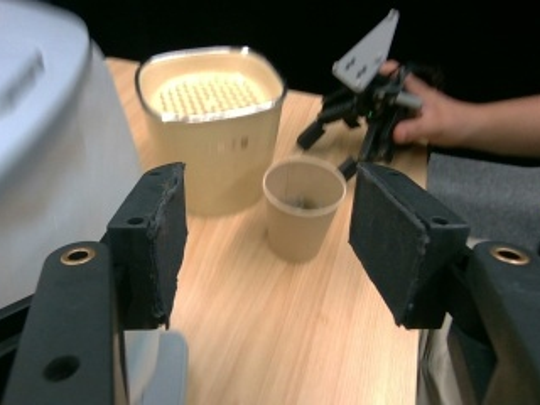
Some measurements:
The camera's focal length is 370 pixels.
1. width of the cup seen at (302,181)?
60 mm.
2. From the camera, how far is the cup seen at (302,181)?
362 mm.
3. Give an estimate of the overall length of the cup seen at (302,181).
101 mm.
